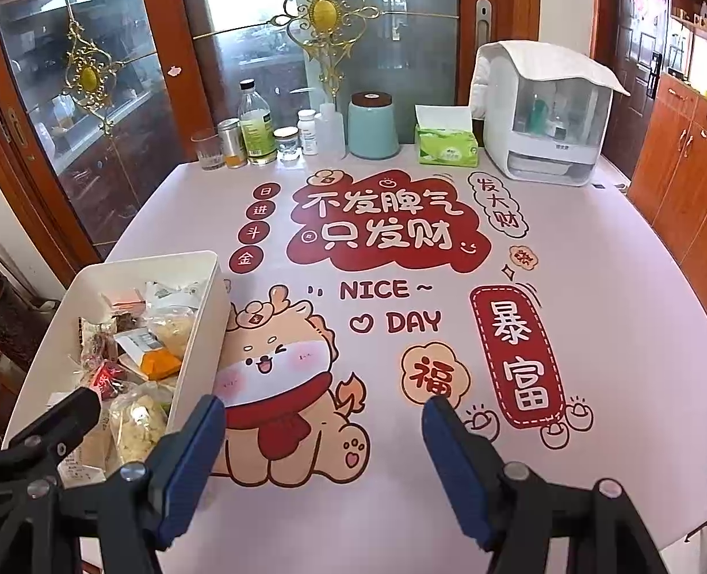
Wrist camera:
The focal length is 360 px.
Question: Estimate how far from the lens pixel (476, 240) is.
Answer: About 54.0 cm from the camera.

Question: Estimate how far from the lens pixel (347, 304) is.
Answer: About 45.8 cm from the camera.

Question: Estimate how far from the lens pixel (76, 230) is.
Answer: About 97.8 cm from the camera.

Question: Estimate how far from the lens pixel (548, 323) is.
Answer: About 42.3 cm from the camera.

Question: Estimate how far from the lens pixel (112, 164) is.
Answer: About 83.3 cm from the camera.

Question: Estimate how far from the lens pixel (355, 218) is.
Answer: About 58.8 cm from the camera.

